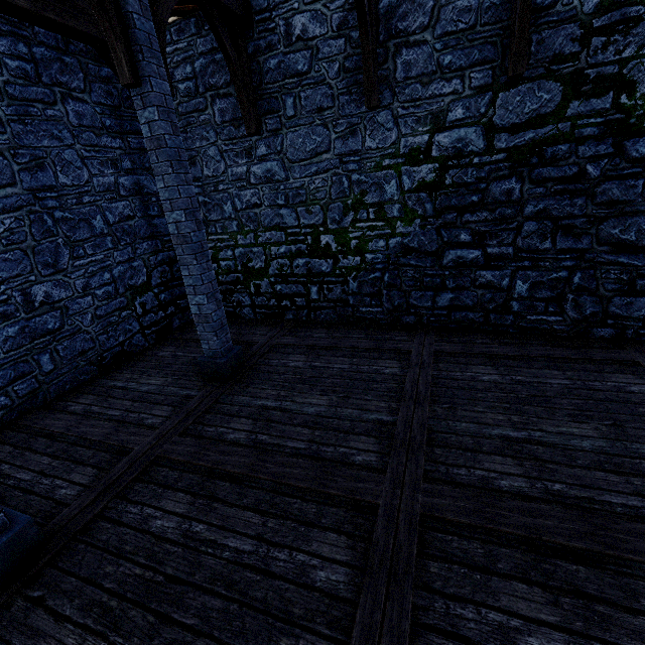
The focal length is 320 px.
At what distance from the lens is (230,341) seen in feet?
17.9

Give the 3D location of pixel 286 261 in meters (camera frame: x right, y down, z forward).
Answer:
(-0.78, -1.34, 7.06)

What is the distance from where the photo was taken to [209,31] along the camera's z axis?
581 centimetres

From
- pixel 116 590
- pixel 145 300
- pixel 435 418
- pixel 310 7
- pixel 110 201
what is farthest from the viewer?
pixel 145 300

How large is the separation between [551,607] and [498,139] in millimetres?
5667

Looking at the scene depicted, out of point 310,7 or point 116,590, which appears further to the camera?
point 310,7

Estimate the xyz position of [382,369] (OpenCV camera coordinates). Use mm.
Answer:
(942, 736, 5066)

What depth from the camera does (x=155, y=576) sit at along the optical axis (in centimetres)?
257

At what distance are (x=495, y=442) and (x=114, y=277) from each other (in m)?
7.02

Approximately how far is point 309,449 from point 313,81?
233 inches

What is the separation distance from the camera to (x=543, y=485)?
9.50 ft

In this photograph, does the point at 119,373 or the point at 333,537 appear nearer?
the point at 333,537

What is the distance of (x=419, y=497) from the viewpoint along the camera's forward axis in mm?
2896

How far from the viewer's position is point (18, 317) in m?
4.99

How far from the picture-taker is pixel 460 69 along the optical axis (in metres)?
4.85

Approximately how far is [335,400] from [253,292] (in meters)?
4.11

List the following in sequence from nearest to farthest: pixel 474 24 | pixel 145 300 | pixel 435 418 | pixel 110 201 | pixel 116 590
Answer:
pixel 116 590, pixel 435 418, pixel 474 24, pixel 110 201, pixel 145 300

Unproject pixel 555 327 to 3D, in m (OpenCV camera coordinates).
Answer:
(3.80, 0.07, 5.25)

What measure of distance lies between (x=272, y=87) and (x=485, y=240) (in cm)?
466

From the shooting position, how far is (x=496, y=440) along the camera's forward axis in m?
3.44

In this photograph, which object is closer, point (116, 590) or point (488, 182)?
point (116, 590)

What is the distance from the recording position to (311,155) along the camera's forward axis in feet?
19.8

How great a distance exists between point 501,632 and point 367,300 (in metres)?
5.24
